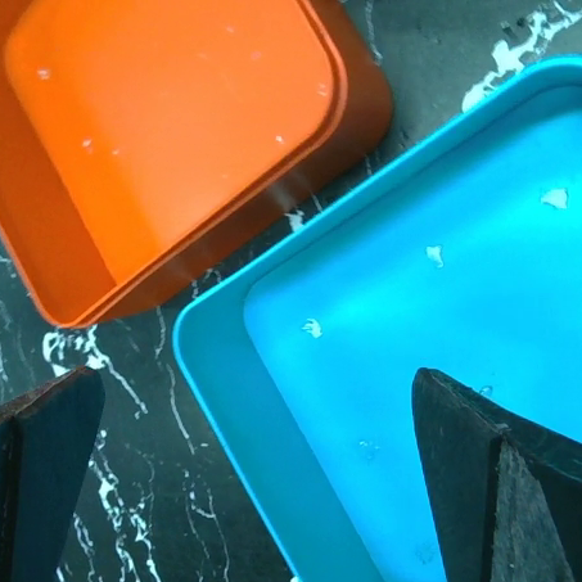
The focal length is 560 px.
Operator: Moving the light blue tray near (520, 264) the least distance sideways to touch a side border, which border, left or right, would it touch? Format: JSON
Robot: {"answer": "right"}
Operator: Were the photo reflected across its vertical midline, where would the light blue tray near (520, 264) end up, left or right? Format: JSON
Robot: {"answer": "left"}
